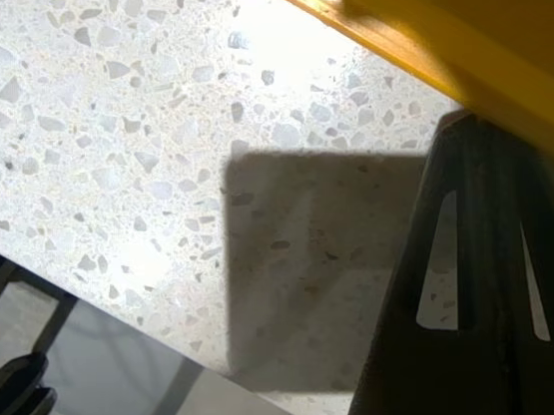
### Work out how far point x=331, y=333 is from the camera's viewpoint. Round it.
I'd estimate 6 inches.

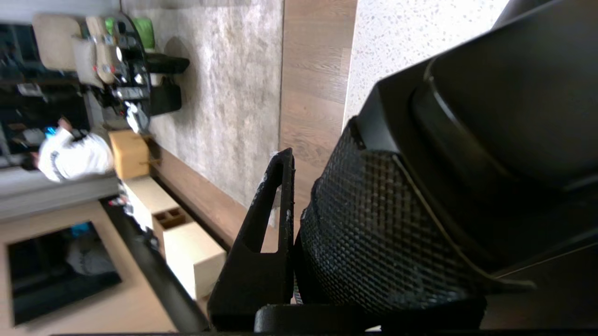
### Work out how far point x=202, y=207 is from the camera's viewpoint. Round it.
I'd estimate 126 inches.

